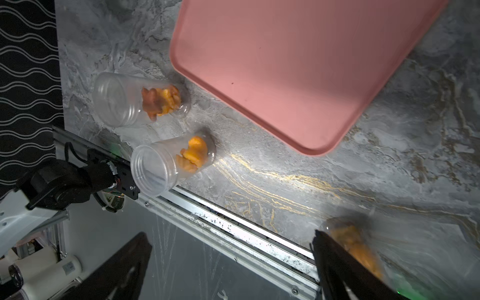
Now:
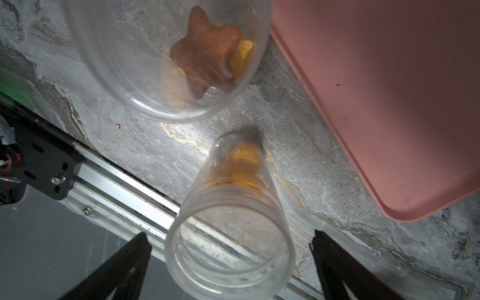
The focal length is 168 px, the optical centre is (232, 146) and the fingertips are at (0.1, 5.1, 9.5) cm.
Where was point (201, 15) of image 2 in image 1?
[144, 89]
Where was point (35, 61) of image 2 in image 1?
[119, 134]
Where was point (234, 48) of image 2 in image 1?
[157, 96]
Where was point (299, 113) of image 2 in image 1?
[222, 108]
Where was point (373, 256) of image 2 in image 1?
[328, 199]
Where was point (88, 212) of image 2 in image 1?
[147, 205]
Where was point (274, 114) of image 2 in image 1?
[210, 115]
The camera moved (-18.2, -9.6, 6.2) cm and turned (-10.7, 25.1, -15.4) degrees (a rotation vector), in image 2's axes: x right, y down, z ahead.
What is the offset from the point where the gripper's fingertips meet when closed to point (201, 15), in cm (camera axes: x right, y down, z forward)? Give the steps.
Same point in image 1: (144, 89)
Lens distortion: small
Without the rotation = (144, 89) rotated by (10.7, -25.1, 15.4) degrees = (28, -36)
Shift in x = 28 − 201 = -173 px
Pixels from centre = 28 − 232 = -204 px
Depth = (focal length × move right − pixels from centre × move ahead) / shift = (168 × (-18.2) − (-204) × 6.2) / (-173) = (-3057.6 − (-1264.8)) / (-173) = -1792.8 / (-173) = 10.4 cm
Right of the camera ≈ -1.9 cm
Down from the camera ≈ -7.6 cm
Offset = (right, down, depth) − fingertips = (-1.9, -7.6, 10.4) − (0.1, 5.1, 9.5) = (-2.0, -12.7, 0.9) cm
Between the fingers? no
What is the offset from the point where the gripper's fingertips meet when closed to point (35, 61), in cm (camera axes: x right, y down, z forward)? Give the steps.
Same point in image 1: (119, 134)
Lens distortion: small
Without the rotation = (119, 134) rotated by (10.7, -25.1, 15.4) degrees = (-43, 17)
Shift in x = -43 − 35 = -78 px
Pixels from centre = -43 − 232 = -275 px
Depth = (focal length × move right − pixels from centre × move ahead) / shift = (168 × (-18.2) − (-275) × 6.2) / (-78) = (-3057.6 − (-1705)) / (-78) = -1352.6 / (-78) = 17.3 cm
Right of the camera ≈ -20.4 cm
Down from the camera ≈ -8.2 cm
Offset = (right, down, depth) − fingertips = (-20.4, -8.2, 17.3) − (0.1, 5.1, 9.5) = (-20.5, -13.3, 7.8) cm
Between the fingers? no
